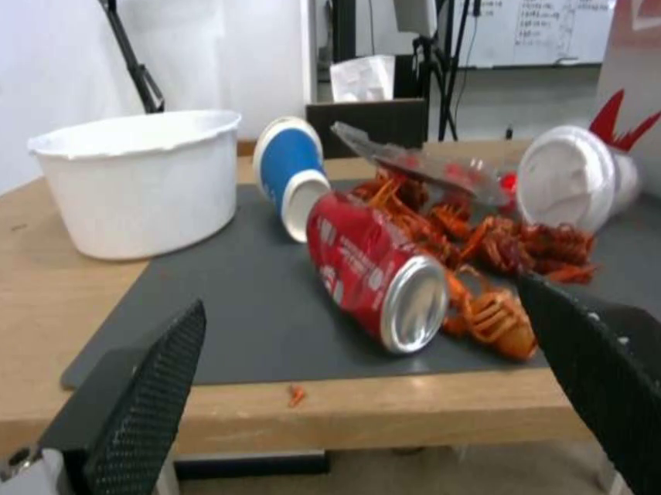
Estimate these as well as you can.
As the crow flies, the blue paper cup located at (287, 156) to the can located at (388, 283) is 22.5 centimetres.
Depth comparison of the blue paper cup located at (287, 156) and the can located at (388, 283): the farther is the blue paper cup.
The length of the can located at (388, 283) is about 14.0 centimetres.
